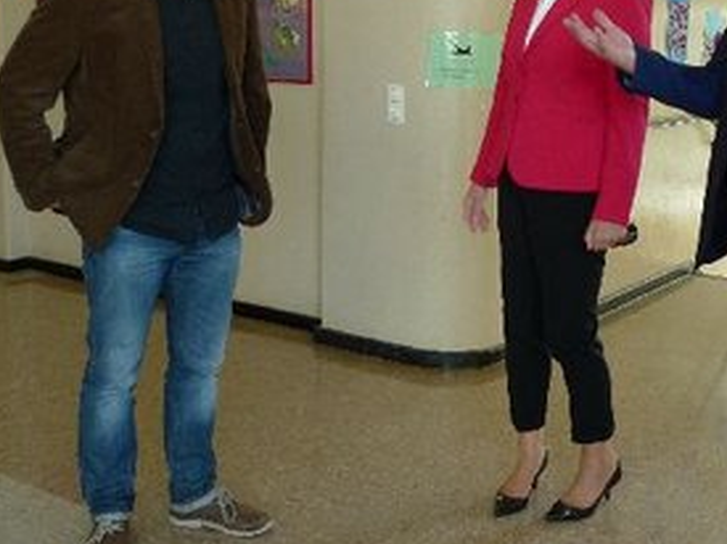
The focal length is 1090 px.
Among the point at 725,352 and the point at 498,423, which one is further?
the point at 725,352

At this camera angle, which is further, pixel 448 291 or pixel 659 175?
pixel 659 175

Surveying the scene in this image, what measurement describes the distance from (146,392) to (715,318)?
246 cm

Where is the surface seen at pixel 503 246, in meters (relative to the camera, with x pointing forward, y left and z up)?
(2.61, -0.34, 0.06)

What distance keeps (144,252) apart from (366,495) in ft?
3.14

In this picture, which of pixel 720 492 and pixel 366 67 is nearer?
pixel 720 492

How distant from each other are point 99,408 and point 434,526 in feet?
2.81

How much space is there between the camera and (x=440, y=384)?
12.6 ft

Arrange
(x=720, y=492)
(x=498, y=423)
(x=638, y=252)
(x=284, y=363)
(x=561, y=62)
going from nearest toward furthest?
(x=561, y=62)
(x=720, y=492)
(x=498, y=423)
(x=284, y=363)
(x=638, y=252)

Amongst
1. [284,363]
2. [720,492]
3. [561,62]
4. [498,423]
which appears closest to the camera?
[561,62]

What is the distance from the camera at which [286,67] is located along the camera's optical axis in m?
4.39

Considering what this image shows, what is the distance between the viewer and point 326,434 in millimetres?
3391

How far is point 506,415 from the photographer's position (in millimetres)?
3499

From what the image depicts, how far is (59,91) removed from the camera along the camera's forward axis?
235 cm

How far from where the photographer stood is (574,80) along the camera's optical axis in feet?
7.82

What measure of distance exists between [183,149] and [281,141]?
6.89 feet

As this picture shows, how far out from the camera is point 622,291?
492 cm

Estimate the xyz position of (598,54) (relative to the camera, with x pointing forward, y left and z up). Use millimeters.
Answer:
(2160, -478, 445)

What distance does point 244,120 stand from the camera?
248cm

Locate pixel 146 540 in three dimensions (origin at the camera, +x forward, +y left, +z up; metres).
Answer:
(2.73, 0.51, -0.63)

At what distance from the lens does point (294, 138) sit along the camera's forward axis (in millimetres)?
4430

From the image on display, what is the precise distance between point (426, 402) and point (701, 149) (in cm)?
287

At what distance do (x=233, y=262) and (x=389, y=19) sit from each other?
1.62m
